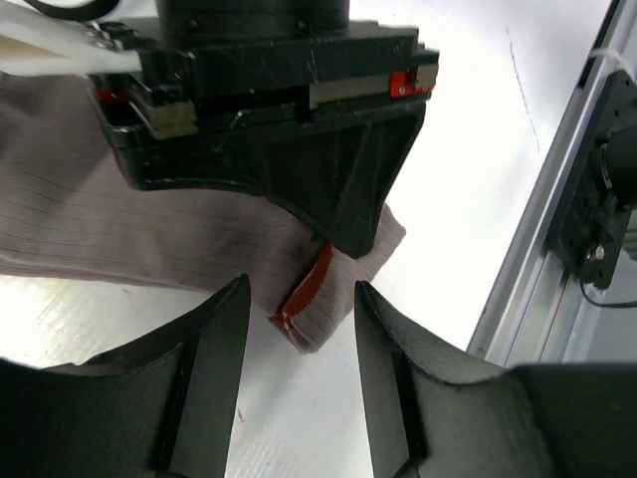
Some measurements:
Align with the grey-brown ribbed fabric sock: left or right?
left
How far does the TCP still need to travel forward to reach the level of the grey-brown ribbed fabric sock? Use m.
0.028 meters
